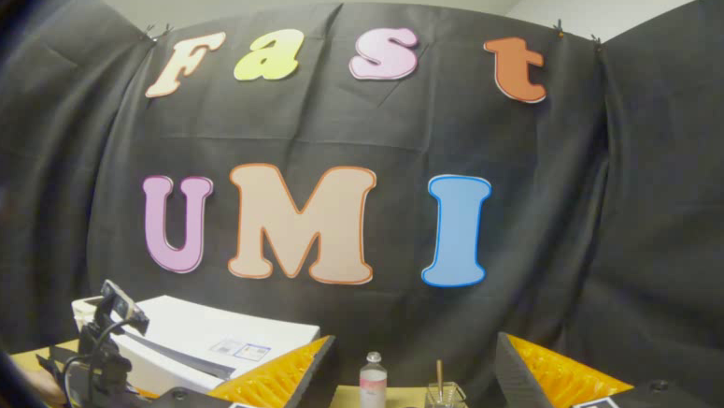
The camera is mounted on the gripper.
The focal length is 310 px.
distance from camera to pixel x=580, y=327: 62.1 cm.
distance from camera to pixel x=263, y=229: 73.3 cm.
distance from camera to pixel x=271, y=396: 8.6 cm.
distance from camera to pixel x=236, y=321: 56.6 cm.
distance from camera to pixel x=255, y=279: 72.0 cm.
